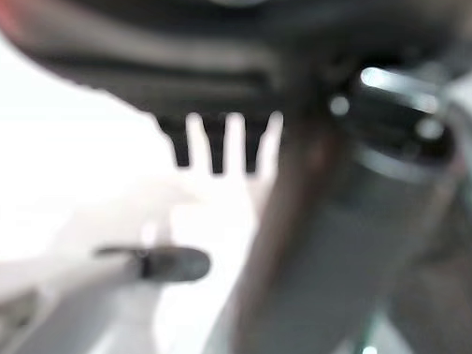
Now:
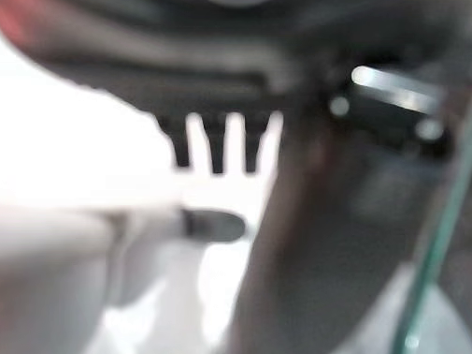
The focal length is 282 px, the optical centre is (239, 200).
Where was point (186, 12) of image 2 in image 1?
on the gripper
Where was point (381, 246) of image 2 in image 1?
on the gripper
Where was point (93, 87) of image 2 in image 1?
on the gripper
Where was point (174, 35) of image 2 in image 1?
on the gripper
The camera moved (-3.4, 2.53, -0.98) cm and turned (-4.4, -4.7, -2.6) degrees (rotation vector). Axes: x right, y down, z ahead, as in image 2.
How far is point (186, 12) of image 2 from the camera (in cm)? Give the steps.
Same point in image 1: it moves with the camera, so can't triangulate
Estimated depth ≈ 4.2 cm
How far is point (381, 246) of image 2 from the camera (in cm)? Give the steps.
Same point in image 1: it moves with the camera, so can't triangulate
Estimated depth ≈ 6.6 cm
